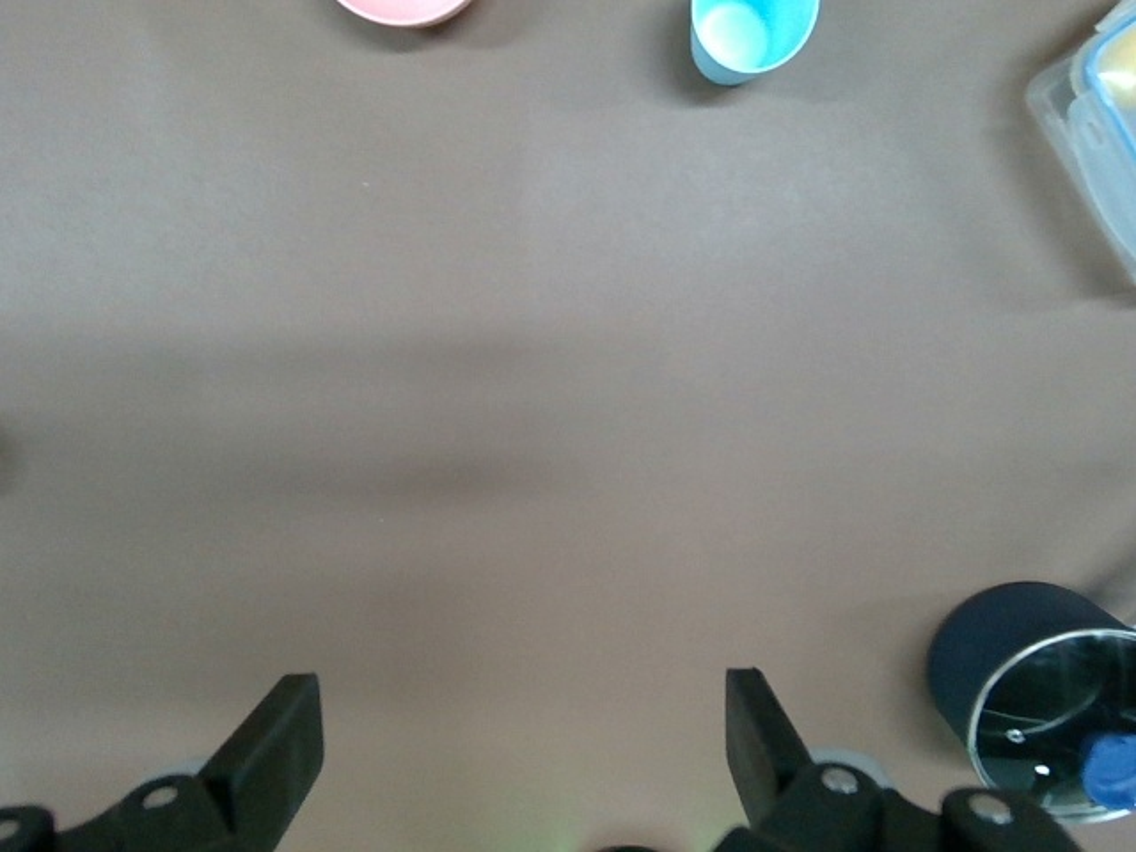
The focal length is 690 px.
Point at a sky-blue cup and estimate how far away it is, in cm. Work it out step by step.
Position in the image: (739, 36)
Endpoints: (691, 42), (804, 42)
Apparent size = 804 − 691 = 113 px
Physical size ≈ 7.2 cm
Depth = focal length × physical size / apparent size = 690 × 7.2 / 113 = 44.0 cm
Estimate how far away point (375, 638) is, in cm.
62.5
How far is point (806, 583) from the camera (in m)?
0.592
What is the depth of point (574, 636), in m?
0.615
